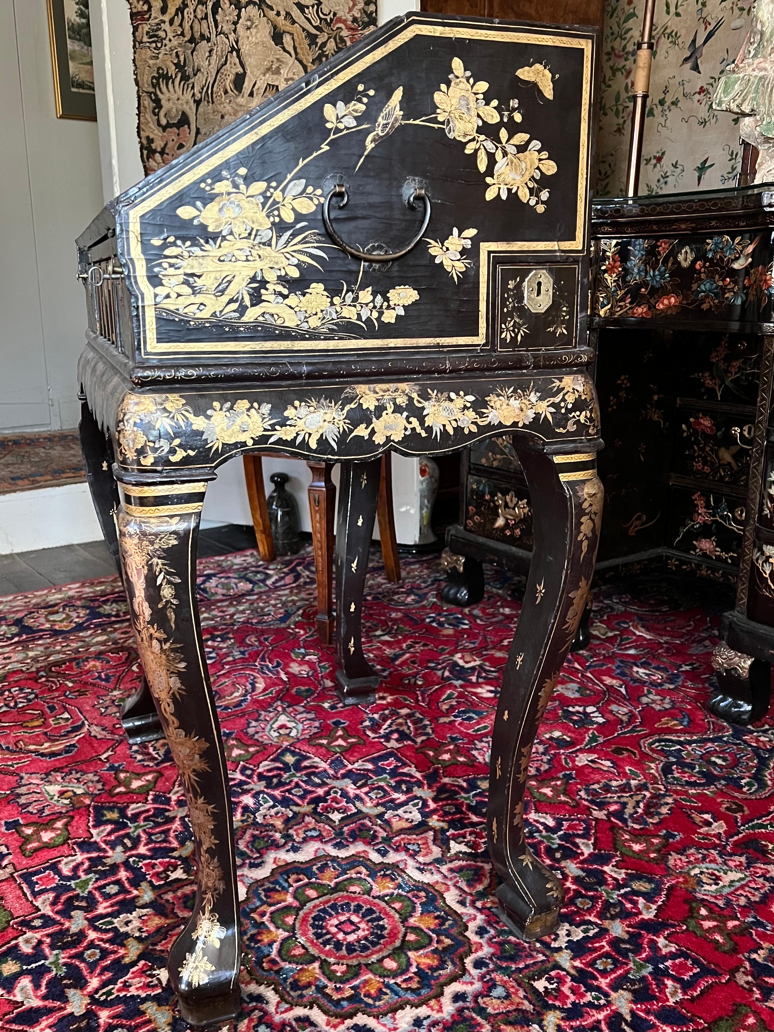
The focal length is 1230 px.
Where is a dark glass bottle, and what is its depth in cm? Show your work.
Position in the image: (283, 516)
Endpoints: (277, 473), (288, 554)
Size in the image = √((288 - 277)² + (554 - 473)²) = 82 px
Real size ≈ 20.0 cm
Depth = focal length · real size / size in the image = 1230 · 20.0 / 82 = 300.0 cm
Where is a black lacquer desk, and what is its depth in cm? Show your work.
Position in the image: (353, 368)
Endpoints: (223, 1019), (425, 14)
Size in the image = √((425 - 223)² + (1019 - 14)²) = 1025 px
Real size ≈ 98.4 cm
Depth = focal length · real size / size in the image = 1230 · 98.4 / 1025 = 118.1 cm
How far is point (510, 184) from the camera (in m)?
1.210
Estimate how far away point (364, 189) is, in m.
1.155
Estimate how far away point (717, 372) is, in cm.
235.2
